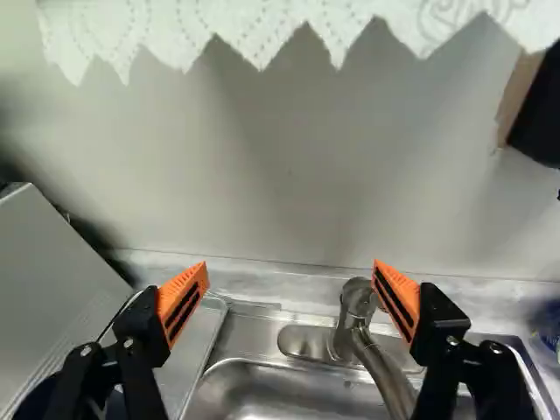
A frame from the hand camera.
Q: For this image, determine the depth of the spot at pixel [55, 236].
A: About 33.1 cm
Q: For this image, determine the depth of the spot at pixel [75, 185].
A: About 38.8 cm
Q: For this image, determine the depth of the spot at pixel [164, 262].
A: About 46.9 cm
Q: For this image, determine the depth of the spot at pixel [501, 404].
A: About 7.7 cm
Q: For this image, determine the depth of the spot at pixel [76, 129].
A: About 31.1 cm
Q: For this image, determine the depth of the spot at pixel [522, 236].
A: About 30.2 cm
